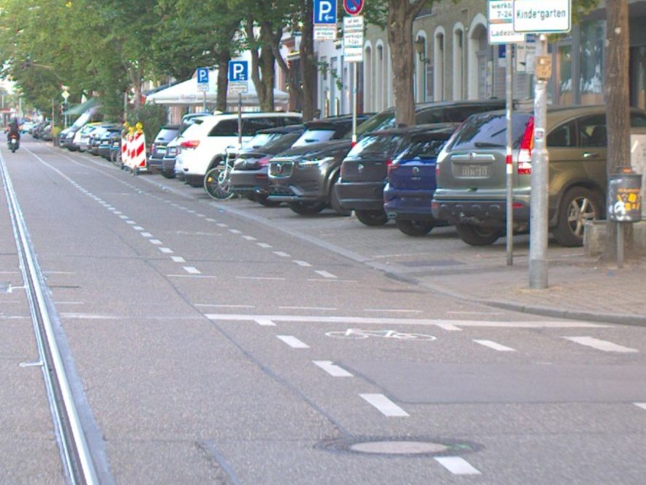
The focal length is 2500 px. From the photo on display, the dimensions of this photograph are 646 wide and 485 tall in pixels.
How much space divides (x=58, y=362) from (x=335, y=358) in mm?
1760

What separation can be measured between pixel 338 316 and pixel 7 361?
15.1 feet

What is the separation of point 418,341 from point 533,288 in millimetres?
5999

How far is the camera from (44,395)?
45.4ft

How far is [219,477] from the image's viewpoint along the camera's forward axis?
35.2 feet

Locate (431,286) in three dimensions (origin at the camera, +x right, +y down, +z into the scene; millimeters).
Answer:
(1049, 424, 24431)

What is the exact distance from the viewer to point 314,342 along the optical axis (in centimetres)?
1717

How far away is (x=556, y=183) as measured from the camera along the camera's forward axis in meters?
29.2

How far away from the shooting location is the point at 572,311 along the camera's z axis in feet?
68.0

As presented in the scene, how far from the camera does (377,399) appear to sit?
13567 millimetres

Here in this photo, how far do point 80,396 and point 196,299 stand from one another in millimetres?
7252

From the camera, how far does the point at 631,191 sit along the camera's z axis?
25.5 m

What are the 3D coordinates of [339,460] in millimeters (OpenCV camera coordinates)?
(72, 971, 11306)

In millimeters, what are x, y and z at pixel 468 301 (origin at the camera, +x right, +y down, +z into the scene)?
(1271, 514, 22080)

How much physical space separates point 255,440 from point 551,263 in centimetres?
1510

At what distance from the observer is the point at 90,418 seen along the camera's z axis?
42.2ft

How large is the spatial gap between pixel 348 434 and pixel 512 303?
1006 centimetres

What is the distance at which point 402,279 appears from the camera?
84.1 feet
